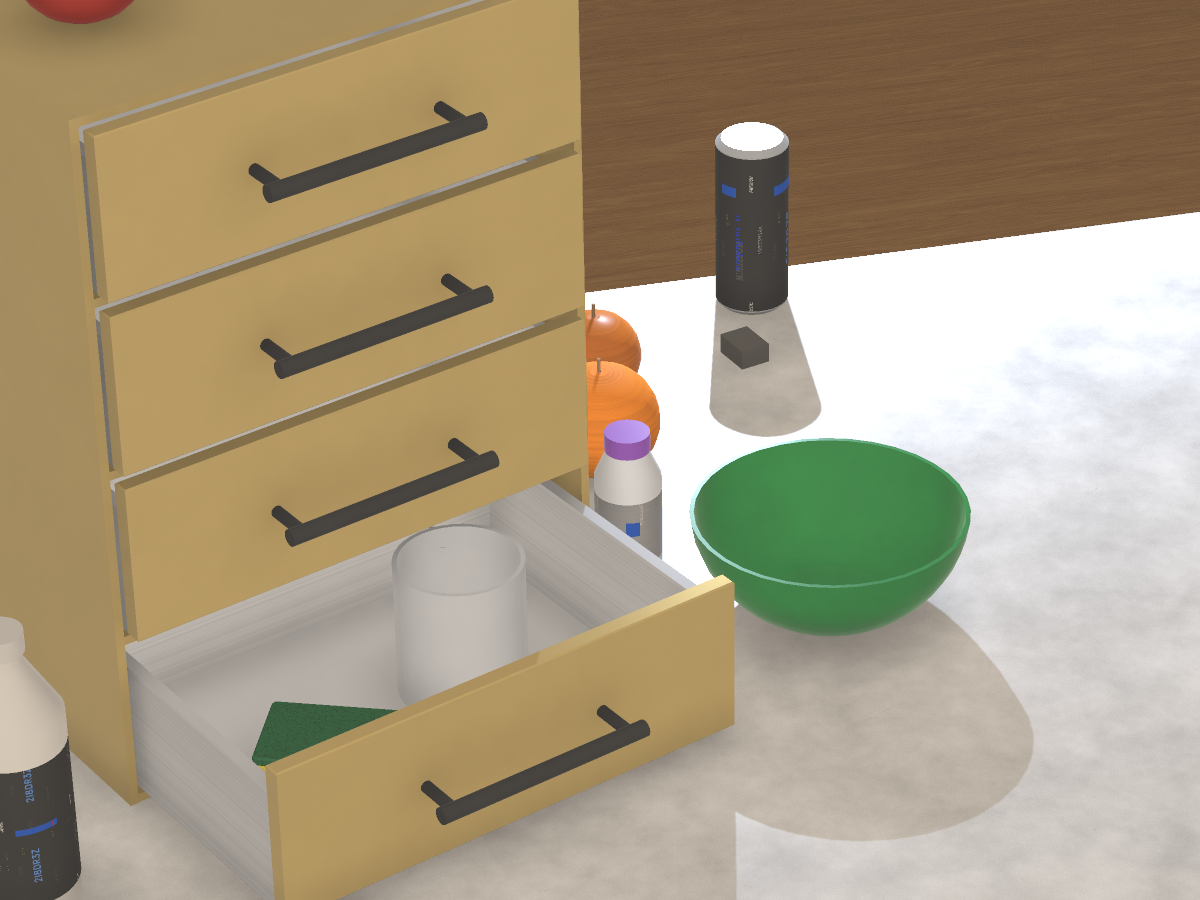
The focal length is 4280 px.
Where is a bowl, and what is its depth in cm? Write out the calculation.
Location: (830, 532)
Edges: (694, 537), (966, 537)
Size in the image = 966 − 694 = 272 px
Physical size ≈ 17.3 cm
Depth = focal length × physical size / size in the image = 4280 × 17.3 / 272 = 272.2 cm
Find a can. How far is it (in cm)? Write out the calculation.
Location: (751, 218)
Edges: (752, 122), (752, 314)
Size in the image = 314 − 122 = 192 px
Physical size ≈ 14.1 cm
Depth = focal length × physical size / size in the image = 4280 × 14.1 / 192 = 314.3 cm
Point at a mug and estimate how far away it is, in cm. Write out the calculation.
Location: (457, 607)
Edges: (394, 616), (526, 610)
Size in the image = √((526 − 394)² + (616 − 610)²) = 132 px
Physical size ≈ 8.2 cm
Depth = focal length × physical size / size in the image = 4280 × 8.2 / 132 = 265.9 cm
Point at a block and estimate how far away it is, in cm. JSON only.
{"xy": [744, 347], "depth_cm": 304.5}
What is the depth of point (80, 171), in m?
2.386
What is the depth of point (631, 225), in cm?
492.5
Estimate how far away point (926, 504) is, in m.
2.807
